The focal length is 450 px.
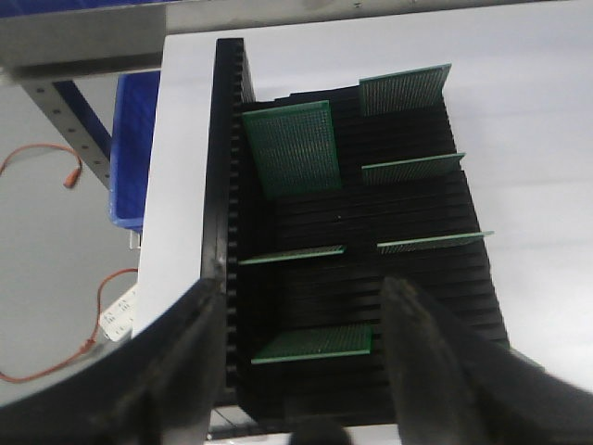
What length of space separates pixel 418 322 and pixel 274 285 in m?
0.222

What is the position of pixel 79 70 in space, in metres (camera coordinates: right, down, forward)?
(-0.257, -0.154, 0.539)

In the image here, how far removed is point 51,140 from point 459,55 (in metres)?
1.331

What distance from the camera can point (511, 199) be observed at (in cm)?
36.2

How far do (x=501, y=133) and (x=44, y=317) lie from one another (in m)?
1.148

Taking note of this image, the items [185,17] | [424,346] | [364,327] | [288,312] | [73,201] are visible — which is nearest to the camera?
[424,346]

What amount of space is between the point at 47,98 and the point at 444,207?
0.674m

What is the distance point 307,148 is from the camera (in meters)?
0.327

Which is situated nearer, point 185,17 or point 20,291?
point 185,17

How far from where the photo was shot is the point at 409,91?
33.9 cm

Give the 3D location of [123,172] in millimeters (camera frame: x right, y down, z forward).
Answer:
(-333, -56, 876)

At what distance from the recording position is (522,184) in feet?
1.207

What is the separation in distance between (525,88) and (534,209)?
124 mm

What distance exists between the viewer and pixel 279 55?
46.0 cm

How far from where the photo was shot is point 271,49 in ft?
1.523

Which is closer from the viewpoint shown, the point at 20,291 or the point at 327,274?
the point at 327,274

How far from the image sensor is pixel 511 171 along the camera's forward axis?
374mm

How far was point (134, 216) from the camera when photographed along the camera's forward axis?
87.5 cm

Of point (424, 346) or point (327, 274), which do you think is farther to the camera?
point (327, 274)

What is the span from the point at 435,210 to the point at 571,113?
0.573 ft

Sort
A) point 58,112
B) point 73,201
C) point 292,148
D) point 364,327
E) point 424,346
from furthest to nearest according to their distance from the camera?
1. point 73,201
2. point 58,112
3. point 292,148
4. point 364,327
5. point 424,346

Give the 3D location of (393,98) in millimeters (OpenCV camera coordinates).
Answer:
(73, -79, 348)

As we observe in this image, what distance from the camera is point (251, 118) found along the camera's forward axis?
0.311 m
